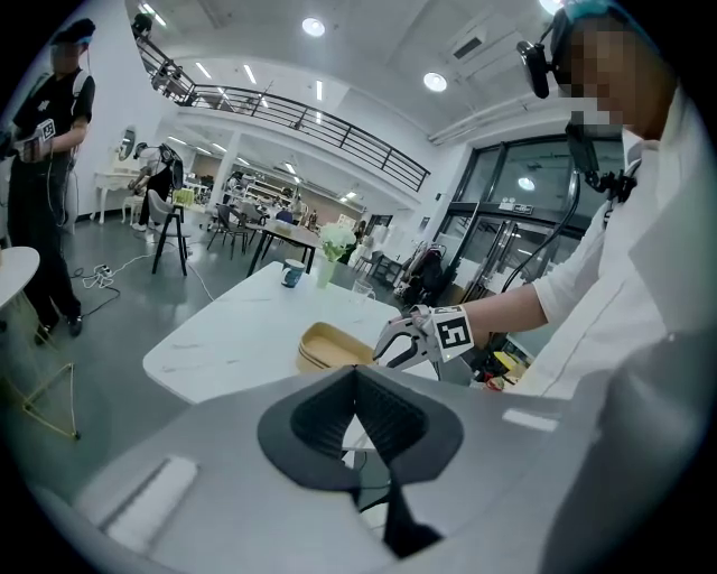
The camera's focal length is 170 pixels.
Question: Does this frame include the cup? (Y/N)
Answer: Y

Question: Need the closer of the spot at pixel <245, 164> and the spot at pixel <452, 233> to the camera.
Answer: the spot at pixel <452, 233>

